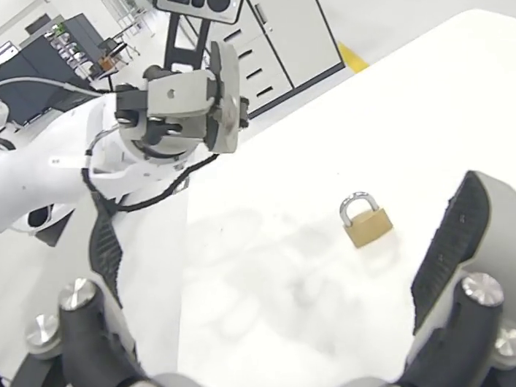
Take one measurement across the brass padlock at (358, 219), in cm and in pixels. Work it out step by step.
Real size ≈ 4.2 cm
Edges: (344, 228), (380, 207)
Size in pixels = √((380 − 344)² + (228 − 207)²) = 42 px
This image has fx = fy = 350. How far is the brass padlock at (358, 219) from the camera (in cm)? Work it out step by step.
Distance = focal length × real size ÷ size in pixels = 350 × 4.2 ÷ 42 = 35.0 cm
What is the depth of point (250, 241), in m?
0.47
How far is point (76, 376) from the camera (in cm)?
7.3
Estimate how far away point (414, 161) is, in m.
0.42
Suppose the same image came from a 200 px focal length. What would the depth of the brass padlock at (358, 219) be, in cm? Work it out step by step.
Distance = focal length × real size ÷ size in pixels = 200 × 4.2 ÷ 42 = 20.0 cm
